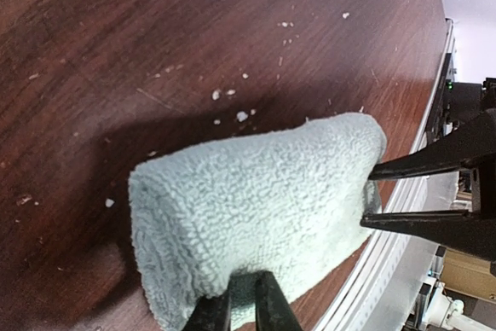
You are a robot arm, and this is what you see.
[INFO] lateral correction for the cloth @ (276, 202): Right 1.0 cm
